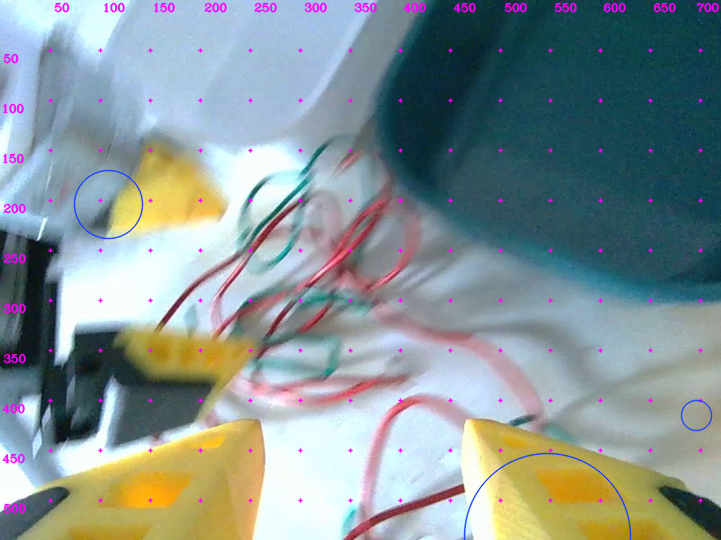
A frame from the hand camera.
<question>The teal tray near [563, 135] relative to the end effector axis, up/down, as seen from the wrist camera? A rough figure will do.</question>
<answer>4 cm up</answer>
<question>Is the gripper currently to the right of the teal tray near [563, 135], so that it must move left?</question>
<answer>No</answer>
